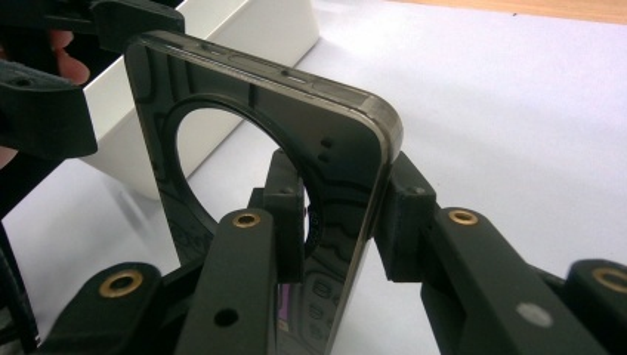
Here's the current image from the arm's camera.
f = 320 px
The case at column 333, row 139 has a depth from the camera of 0.074 metres.
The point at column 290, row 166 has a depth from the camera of 0.086 metres.
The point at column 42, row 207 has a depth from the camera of 0.394 metres.
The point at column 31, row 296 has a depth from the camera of 0.320 metres.
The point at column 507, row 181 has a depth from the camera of 0.217 metres.
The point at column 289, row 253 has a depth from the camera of 0.079 metres.
